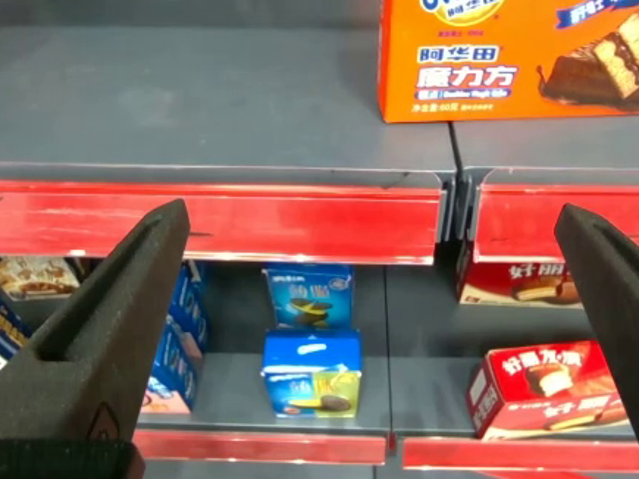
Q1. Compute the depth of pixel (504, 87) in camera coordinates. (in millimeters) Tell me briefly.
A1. From the lens, pixel (504, 87) is about 237 mm away.

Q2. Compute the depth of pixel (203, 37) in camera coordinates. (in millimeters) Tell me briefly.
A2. From the lens, pixel (203, 37) is about 322 mm away.

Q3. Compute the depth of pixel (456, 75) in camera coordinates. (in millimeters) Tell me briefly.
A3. From the lens, pixel (456, 75) is about 232 mm away.

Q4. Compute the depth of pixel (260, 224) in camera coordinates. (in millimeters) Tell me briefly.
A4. From the lens, pixel (260, 224) is about 242 mm away.

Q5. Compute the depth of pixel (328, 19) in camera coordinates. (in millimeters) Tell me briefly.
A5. From the lens, pixel (328, 19) is about 331 mm away.

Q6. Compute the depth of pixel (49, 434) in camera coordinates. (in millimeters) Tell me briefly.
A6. From the lens, pixel (49, 434) is about 67 mm away.

